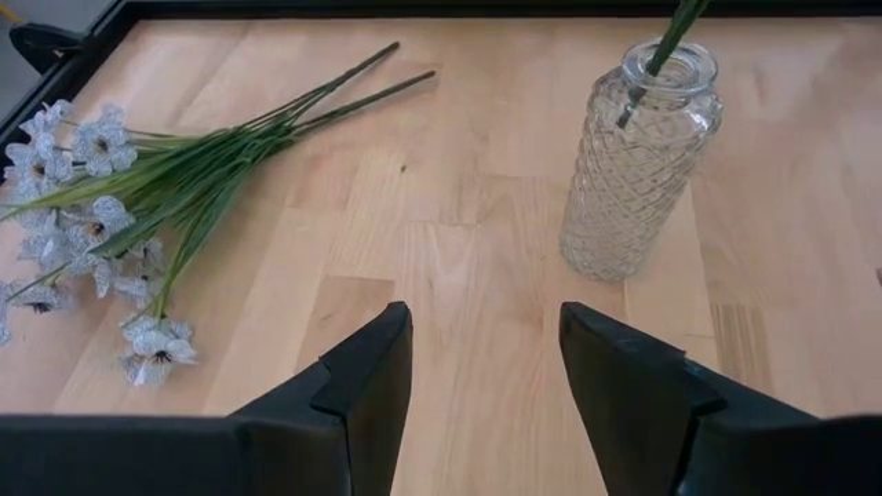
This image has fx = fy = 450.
### How far forward is the vase seen at column 653, row 112, measured from the fingertips along where the gripper points (inches)? Format: JSON
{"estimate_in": 3.4}

### Looking at the image, how far left or right of the fingertips is the vase seen at column 653, row 112 (inches)? Format: JSON Count right as positive.
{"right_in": 2.8}

### Up or down, and how much, to bring the fingers in line with the vase seen at column 653, row 112 in the wrist camera picture (inches)? Format: JSON Positive means up.
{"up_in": 1.9}

